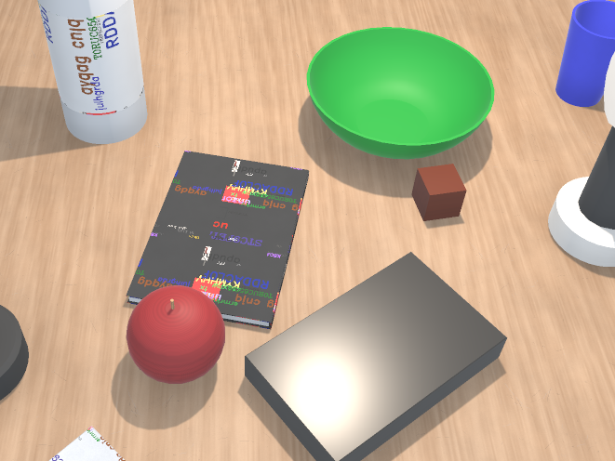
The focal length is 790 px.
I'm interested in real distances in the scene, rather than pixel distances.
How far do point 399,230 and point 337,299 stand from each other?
0.130 m

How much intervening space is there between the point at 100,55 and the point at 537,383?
491 mm

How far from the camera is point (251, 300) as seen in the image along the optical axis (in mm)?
693

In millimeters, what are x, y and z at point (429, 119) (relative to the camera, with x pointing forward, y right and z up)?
(875, 133, 121)

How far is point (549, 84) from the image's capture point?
0.933m

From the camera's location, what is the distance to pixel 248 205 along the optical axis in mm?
767

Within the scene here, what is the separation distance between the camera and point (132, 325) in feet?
2.009

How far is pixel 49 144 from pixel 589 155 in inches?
22.41

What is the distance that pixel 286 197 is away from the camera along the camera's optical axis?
777 millimetres

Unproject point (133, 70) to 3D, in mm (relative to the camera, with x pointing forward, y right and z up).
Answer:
(788, -174, 161)

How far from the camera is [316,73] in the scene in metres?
0.851

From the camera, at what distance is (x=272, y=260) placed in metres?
0.724

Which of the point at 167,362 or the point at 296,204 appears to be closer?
the point at 167,362

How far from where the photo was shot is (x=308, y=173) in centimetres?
80.2

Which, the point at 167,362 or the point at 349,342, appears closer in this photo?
the point at 167,362

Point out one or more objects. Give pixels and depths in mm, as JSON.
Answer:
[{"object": "bowl", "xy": [399, 91], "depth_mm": 901}, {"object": "box", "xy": [372, 361], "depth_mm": 636}, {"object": "book", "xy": [225, 235], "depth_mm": 740}, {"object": "cup", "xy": [593, 48], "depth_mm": 844}]

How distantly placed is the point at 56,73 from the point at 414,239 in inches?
15.33
